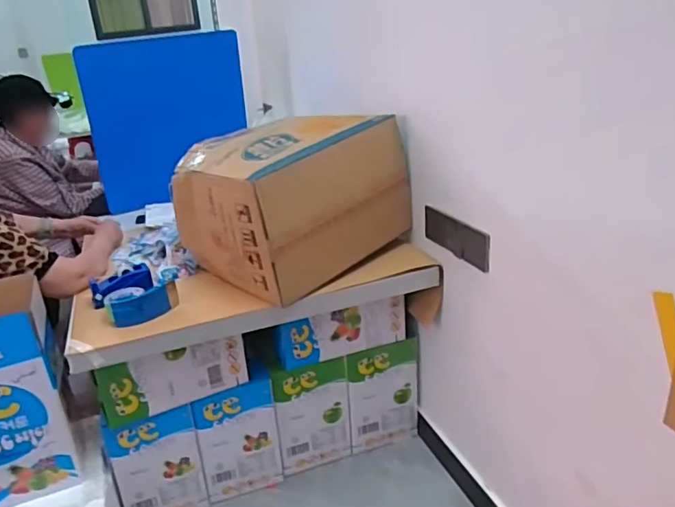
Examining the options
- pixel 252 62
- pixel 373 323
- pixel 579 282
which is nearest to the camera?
pixel 579 282

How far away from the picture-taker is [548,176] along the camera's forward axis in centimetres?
100.5

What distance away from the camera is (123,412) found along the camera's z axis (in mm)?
1238

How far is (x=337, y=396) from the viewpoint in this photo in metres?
1.508

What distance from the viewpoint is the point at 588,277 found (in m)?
0.949

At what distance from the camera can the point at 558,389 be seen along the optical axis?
1.033 metres

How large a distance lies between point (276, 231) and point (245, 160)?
174 mm

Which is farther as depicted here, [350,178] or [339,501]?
[339,501]

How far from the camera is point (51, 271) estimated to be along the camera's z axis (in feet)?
4.218

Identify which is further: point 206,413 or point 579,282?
point 206,413

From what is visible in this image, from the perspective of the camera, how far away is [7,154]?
5.604ft

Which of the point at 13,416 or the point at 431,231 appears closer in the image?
the point at 13,416

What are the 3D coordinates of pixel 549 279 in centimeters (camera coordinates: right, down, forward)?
(38.5, 4.7, 102.4)

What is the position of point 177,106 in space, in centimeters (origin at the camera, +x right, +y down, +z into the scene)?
(-56.1, -51.3, 185.4)

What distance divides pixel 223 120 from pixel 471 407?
127.1 cm

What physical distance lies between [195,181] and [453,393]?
2.773ft

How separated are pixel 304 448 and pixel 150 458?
42.9 centimetres

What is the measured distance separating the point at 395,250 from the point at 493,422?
1.565ft

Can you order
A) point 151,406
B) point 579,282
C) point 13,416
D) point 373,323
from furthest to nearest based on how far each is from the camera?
point 373,323
point 151,406
point 13,416
point 579,282

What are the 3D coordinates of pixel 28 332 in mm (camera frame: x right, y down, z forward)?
(-632, 161, 1059)

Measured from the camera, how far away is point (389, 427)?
160.7cm

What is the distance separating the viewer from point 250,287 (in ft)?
3.985

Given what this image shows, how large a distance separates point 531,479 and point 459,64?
0.869 meters
